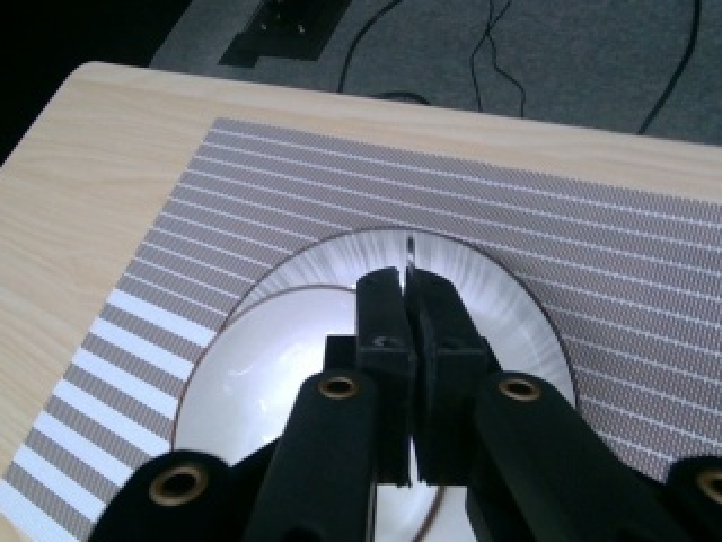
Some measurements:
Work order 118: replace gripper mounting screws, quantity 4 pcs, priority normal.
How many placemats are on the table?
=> There is one placemat on the table.
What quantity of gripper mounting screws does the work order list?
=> 4 pcs
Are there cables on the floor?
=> Yes, dark cables are lying on the floor.
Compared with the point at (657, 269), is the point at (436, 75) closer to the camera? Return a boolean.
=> false
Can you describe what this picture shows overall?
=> A black gripper reaches over two pale, dark-rimmed dishes that overlap on a striped woven placemat. The placemat lies on a light wood table, and dark cables run across a grey floor beyond the table's edge.
